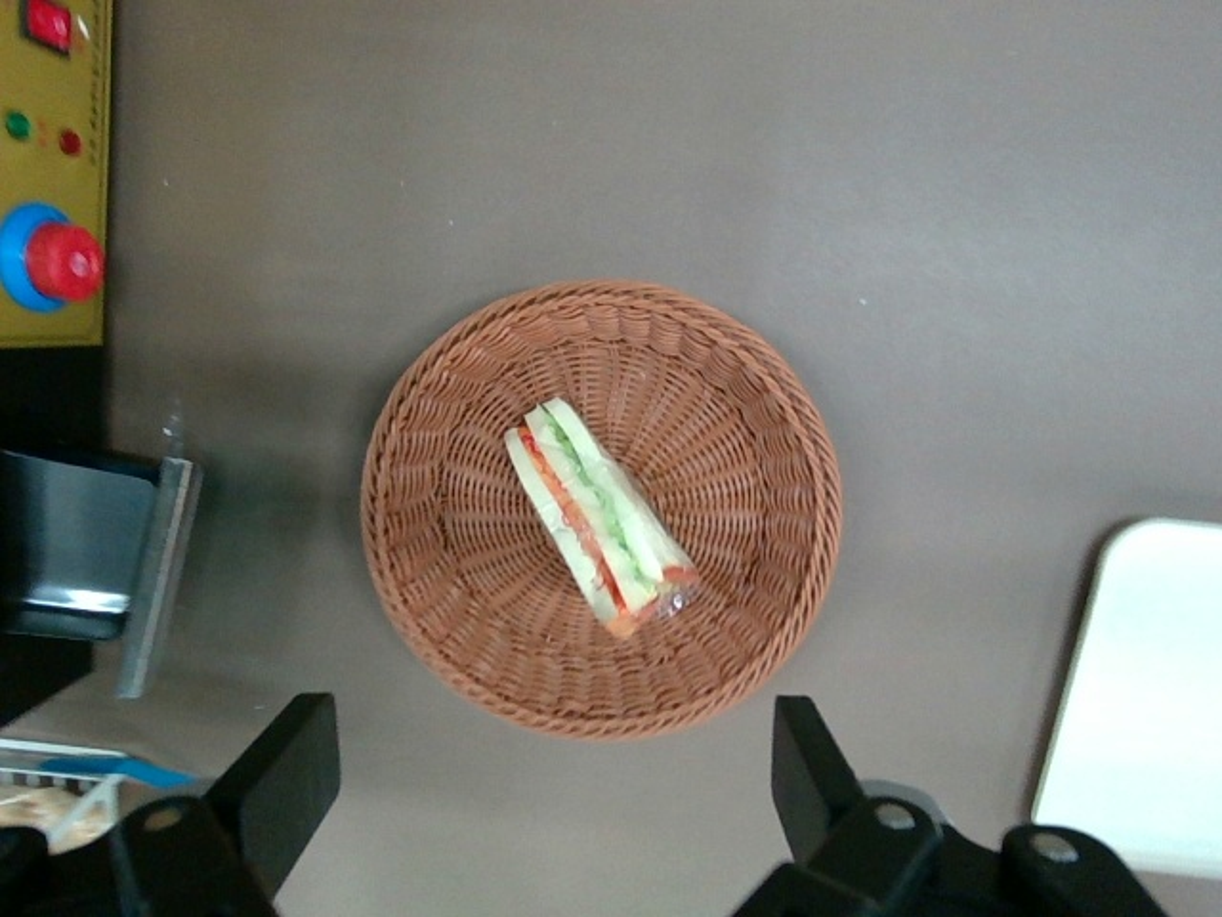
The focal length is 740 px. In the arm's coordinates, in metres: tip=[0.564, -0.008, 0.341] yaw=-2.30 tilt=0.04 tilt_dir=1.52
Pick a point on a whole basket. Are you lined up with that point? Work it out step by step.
Whole basket: pixel (680, 390)
Spot straight below the gripper: (608, 468)
Offset right in the picture ≈ 0.044 m
Offset up in the picture ≈ 0.039 m
Picture right, in the arm's axes = (cos(yaw), sin(yaw)) = (cos(-2.30), sin(-2.30)) = (-0.666, -0.746)
Picture up, in the arm's axes = (-sin(yaw), cos(yaw)) = (0.746, -0.666)
Move = offset right × picture right + offset up × picture up = 0.044 × (-0.666, -0.746) + 0.039 × (0.746, -0.666) = (0.000, -0.059) m
Goal = tip + move = (0.564, -0.008) + (0.000, -0.059) = (0.564, -0.067) m
Length of the move = √(0.000² + (-0.059)²) = 0.059 m
Lined up (within 0.02 m)? 0.059 ≥ 0.02, so no
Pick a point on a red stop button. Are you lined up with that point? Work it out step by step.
Red stop button: pixel (62, 253)
Spot straight below the gripper: (608, 468)
Offset right in the picture ≈ -0.294 m
Offset up in the picture ≈ 0.123 m
Picture right, in the arm's axes = (cos(yaw), sin(yaw)) = (cos(-2.30), sin(-2.30)) = (-0.666, -0.746)
Picture up, in the arm's axes = (-sin(yaw), cos(yaw)) = (0.746, -0.666)
Move = offset right × picture right + offset up × picture up = -0.294 × (-0.666, -0.746) + 0.123 × (0.746, -0.666) = (0.288, 0.137) m
Goal = tip + move = (0.564, -0.008) + (0.288, 0.137) = (0.852, 0.129) m
Length of the move = √(0.288² + 0.137²) = 0.319 m
Lined up (within 0.02 m)? 0.319 ≥ 0.02, so no
